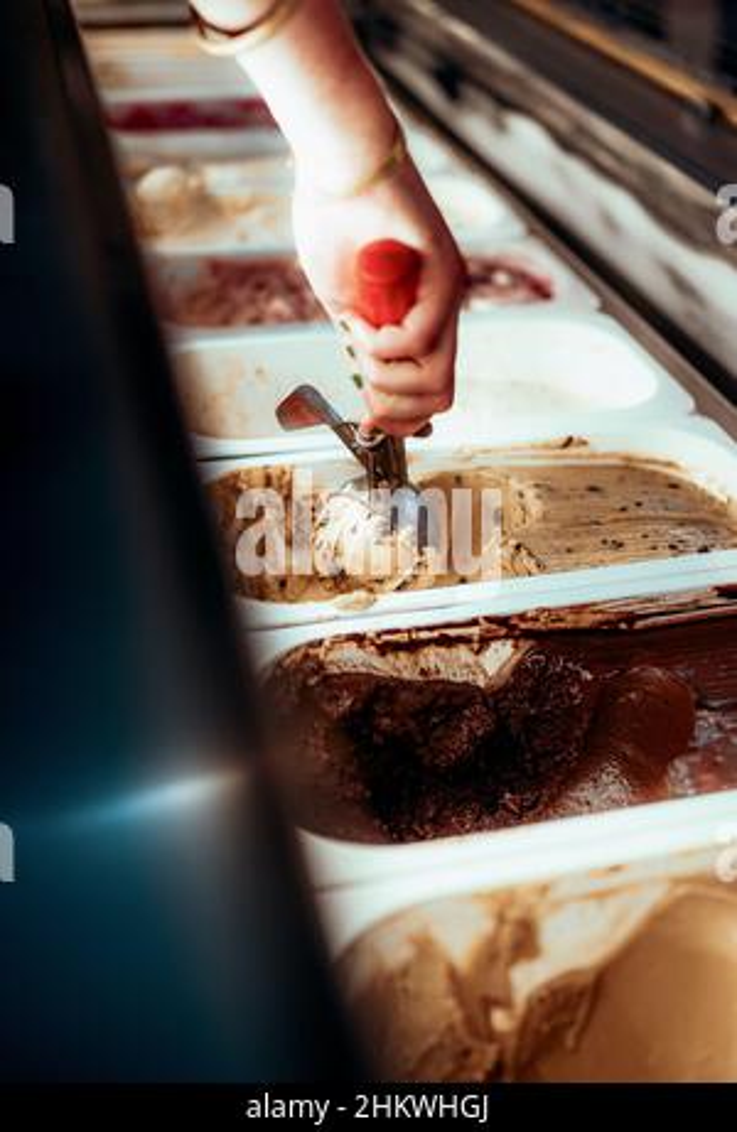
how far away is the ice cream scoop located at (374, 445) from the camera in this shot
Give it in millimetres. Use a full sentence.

Seen from the camera, the ice cream scoop located at (374, 445) lies at a depth of 815 millimeters.

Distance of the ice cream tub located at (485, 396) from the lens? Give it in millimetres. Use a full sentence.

The ice cream tub located at (485, 396) is at a depth of 1172 millimeters.

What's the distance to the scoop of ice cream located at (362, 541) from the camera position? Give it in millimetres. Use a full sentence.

In this image, the depth of the scoop of ice cream located at (362, 541) is roughly 930 millimeters.

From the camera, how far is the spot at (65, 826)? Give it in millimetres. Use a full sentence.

The depth of the spot at (65, 826) is 504 millimeters.

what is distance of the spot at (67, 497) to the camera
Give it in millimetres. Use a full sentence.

From where the picture was taken, the spot at (67, 497) is about 564 millimeters away.

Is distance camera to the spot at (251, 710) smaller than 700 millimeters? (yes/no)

Yes.

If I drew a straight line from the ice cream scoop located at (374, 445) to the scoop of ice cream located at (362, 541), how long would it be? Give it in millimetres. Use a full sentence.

The distance from the ice cream scoop located at (374, 445) to the scoop of ice cream located at (362, 541) is 124 millimeters.

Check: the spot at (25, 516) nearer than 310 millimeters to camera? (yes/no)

No.

